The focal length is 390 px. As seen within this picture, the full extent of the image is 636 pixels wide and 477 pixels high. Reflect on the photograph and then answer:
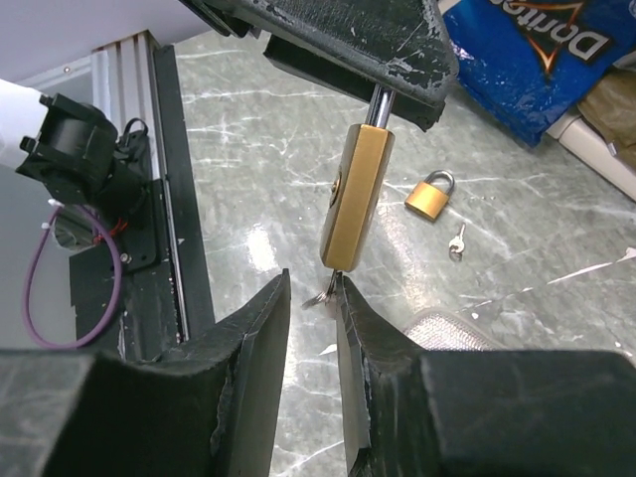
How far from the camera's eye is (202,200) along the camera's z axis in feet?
1.565

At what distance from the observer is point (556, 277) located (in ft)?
1.221

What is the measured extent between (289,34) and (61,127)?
34.9 cm

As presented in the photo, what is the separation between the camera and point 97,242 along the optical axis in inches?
18.41

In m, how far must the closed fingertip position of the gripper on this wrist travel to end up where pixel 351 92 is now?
0.080

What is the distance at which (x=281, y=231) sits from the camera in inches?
17.40

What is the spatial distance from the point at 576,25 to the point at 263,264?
410 mm

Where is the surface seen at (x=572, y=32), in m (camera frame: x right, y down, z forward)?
(0.252, -0.208, 0.394)

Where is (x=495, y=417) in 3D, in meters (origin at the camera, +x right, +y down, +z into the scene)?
(0.013, 0.014, 0.030)

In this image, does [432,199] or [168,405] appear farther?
[432,199]

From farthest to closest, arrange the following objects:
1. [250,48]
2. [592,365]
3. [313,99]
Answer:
1. [250,48]
2. [313,99]
3. [592,365]

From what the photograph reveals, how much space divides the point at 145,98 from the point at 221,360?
1.908 feet

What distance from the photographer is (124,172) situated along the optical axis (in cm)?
44.4

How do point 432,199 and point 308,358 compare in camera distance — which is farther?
point 432,199

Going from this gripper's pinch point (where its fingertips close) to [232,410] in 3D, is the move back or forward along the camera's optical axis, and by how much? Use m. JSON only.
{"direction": "back", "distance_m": 0.080}

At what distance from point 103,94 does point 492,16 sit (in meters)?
0.530

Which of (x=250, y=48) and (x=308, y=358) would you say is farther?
(x=250, y=48)

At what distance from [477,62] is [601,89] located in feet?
0.401

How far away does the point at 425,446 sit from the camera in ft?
0.112

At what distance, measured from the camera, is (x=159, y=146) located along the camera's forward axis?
520mm

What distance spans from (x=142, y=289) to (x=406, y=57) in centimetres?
42.1

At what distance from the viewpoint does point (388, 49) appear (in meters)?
0.105

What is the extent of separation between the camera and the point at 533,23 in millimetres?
409

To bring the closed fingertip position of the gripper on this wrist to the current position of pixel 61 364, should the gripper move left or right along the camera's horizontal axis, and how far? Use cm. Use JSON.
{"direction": "left", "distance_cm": 1.8}

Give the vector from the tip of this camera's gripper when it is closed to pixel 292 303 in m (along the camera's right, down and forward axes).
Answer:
(-0.029, 0.052, 0.259)

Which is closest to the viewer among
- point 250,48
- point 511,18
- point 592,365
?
point 592,365

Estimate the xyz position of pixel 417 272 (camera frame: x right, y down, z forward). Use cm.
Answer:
(9.4, 3.7, 39.8)
